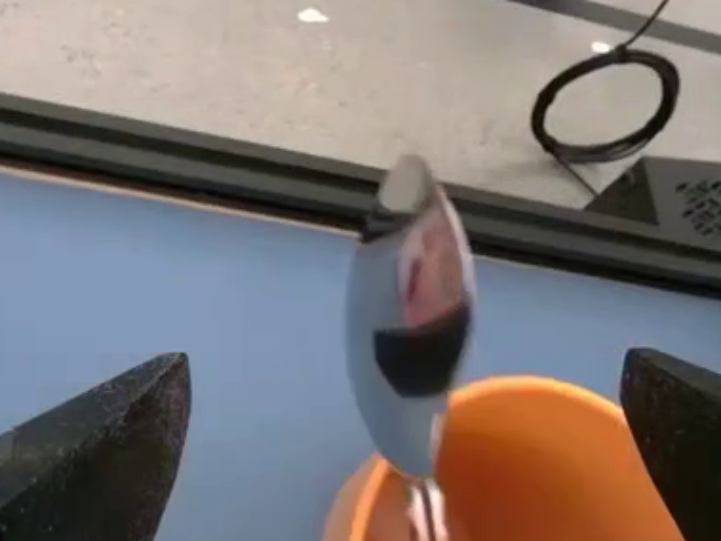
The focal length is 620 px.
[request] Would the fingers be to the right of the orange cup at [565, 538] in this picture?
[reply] Nope.
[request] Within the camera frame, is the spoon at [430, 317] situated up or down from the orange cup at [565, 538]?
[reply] Up.
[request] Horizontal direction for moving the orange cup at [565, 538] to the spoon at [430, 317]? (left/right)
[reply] Left.
